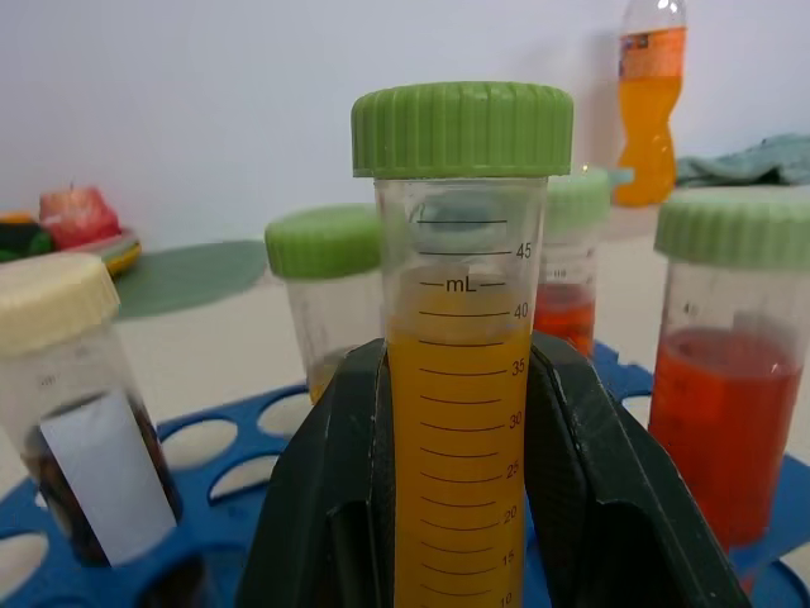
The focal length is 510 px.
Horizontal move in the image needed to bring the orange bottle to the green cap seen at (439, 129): left.
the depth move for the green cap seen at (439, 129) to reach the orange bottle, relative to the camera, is farther
